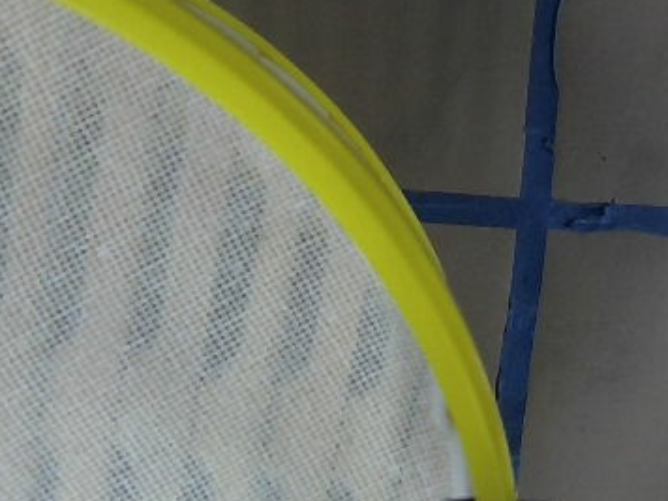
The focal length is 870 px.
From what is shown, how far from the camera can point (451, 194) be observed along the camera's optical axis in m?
0.271

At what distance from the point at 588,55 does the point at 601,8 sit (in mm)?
15

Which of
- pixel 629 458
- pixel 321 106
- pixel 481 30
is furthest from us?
pixel 629 458

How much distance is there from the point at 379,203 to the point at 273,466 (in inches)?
2.61

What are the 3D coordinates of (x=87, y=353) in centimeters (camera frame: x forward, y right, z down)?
(17.0, -4.6, 1.9)

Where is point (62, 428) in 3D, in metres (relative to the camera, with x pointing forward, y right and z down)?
(0.175, -0.052, 0.034)

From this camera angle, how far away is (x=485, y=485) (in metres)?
0.140

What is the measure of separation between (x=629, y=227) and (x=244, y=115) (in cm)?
18.1

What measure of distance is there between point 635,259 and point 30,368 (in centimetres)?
18.6

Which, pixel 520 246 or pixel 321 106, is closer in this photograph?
pixel 321 106

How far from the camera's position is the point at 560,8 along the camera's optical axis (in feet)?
0.854

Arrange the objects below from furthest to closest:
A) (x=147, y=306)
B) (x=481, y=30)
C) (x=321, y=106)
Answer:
1. (x=481, y=30)
2. (x=147, y=306)
3. (x=321, y=106)

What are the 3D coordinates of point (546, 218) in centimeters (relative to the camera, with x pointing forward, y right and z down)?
(27.2, 6.7, -1.0)

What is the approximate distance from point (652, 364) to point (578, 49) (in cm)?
10.6

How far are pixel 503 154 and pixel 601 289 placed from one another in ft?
0.181

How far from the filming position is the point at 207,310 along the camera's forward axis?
166 mm

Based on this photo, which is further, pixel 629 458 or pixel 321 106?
pixel 629 458

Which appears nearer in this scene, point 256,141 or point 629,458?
point 256,141

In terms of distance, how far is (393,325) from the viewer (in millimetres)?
160

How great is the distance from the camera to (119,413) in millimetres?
173

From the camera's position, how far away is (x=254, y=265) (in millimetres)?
163

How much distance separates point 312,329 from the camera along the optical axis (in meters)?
0.164

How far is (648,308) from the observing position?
277 mm
